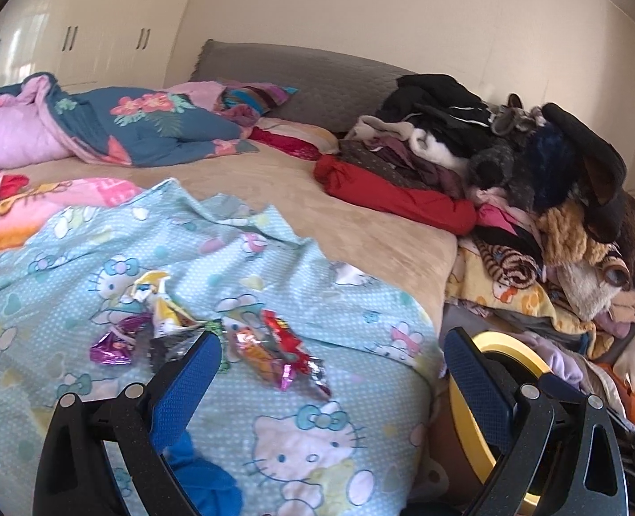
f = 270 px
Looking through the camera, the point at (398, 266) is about 51.1 centimeters away.
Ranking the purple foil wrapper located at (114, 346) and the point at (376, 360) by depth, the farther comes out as the point at (376, 360).
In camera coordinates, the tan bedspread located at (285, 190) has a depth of 72.0 centimeters.
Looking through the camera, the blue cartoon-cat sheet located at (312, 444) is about 18.9 centimeters away.
